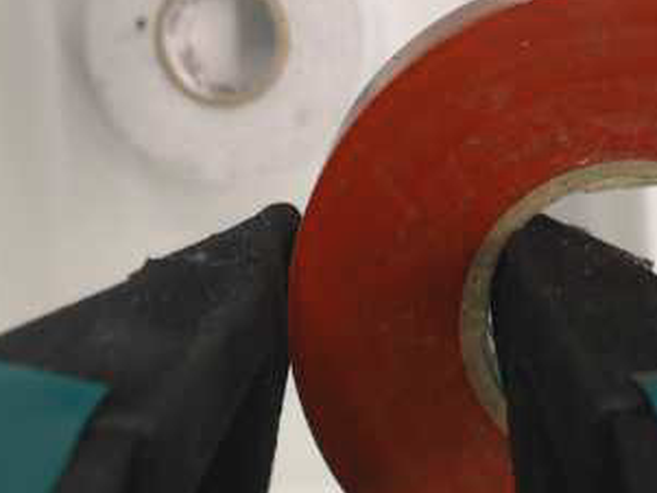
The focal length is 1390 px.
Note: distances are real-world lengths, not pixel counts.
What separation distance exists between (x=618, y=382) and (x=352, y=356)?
5.0 cm

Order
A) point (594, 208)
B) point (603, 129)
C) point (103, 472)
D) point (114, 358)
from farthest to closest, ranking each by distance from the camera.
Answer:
point (594, 208) > point (603, 129) > point (114, 358) > point (103, 472)

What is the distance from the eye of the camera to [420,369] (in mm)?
150

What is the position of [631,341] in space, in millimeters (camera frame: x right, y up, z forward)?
(25, -8, 112)

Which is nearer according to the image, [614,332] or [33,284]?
[614,332]

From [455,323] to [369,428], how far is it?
0.015m

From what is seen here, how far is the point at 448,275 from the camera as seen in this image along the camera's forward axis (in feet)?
0.480

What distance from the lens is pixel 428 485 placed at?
0.153m

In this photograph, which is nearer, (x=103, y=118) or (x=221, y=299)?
(x=221, y=299)

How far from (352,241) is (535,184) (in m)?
0.020

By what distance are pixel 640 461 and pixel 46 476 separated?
3.8cm

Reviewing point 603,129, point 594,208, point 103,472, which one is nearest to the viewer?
point 103,472

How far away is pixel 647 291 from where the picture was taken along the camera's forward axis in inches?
4.94

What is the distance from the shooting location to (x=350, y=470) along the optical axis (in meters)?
0.153

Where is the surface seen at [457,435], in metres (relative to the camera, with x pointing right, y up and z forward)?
(0.014, -0.021, 0.152)

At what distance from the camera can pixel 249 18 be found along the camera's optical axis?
377 millimetres

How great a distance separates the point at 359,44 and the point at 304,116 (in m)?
0.024

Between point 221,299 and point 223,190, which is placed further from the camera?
point 223,190

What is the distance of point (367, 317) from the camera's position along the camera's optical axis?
0.148 metres

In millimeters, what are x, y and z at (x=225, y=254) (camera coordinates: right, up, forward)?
(-10, -1, 142)

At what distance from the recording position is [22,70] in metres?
0.398

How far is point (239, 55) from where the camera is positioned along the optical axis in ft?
1.245

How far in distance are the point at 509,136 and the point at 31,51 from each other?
0.280m
